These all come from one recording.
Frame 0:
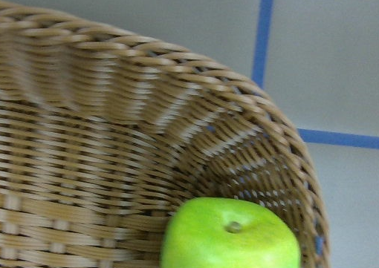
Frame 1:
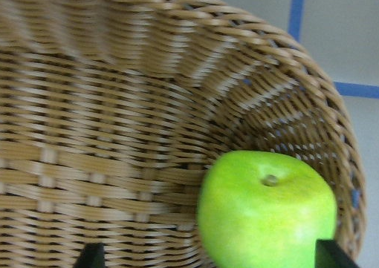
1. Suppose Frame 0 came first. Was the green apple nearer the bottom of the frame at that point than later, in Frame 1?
yes
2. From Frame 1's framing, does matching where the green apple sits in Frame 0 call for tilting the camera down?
no
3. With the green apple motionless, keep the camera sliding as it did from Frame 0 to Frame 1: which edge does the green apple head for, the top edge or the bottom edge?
the top edge
